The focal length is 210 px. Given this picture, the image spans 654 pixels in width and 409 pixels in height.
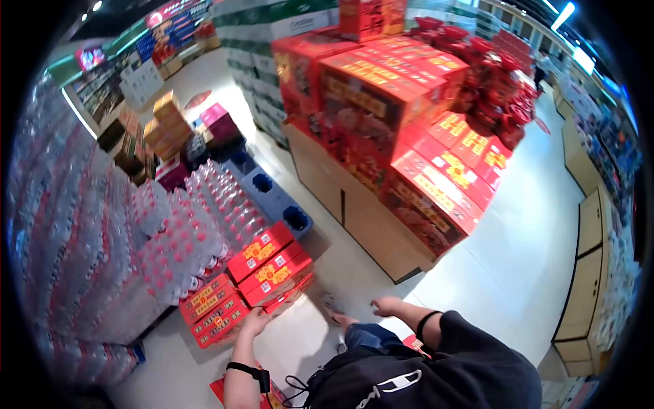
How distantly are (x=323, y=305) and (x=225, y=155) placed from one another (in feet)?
5.378

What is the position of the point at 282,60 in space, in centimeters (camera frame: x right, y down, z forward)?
(-22.2, -73.2, 79.4)

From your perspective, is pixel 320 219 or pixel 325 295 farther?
pixel 320 219

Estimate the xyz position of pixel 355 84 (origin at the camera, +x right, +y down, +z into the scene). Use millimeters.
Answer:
(85, -405, 570)

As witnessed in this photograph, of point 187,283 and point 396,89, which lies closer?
point 396,89

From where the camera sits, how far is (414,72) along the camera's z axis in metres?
0.562

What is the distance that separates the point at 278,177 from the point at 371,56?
1431 mm

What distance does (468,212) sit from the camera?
0.626 m

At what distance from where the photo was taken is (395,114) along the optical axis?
53.6 cm

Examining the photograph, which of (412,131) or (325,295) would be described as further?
(325,295)

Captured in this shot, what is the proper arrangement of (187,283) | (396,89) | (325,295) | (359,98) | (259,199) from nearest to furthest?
(396,89) → (359,98) → (187,283) → (325,295) → (259,199)

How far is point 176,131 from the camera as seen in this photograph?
59.43 inches

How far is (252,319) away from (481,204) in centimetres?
89.1

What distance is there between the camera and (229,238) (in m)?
1.154

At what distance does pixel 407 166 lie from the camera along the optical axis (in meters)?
0.718

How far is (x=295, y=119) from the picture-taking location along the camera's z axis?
3.826 ft

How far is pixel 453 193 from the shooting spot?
0.654 m

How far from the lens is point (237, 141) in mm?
1860

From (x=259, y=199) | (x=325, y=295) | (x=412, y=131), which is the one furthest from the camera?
(x=259, y=199)

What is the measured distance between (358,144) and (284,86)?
0.581 meters

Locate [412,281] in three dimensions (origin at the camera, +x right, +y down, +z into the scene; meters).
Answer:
(0.601, 0.489, 1.375)

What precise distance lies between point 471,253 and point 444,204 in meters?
1.293

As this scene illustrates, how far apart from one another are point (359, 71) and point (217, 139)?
5.539 feet
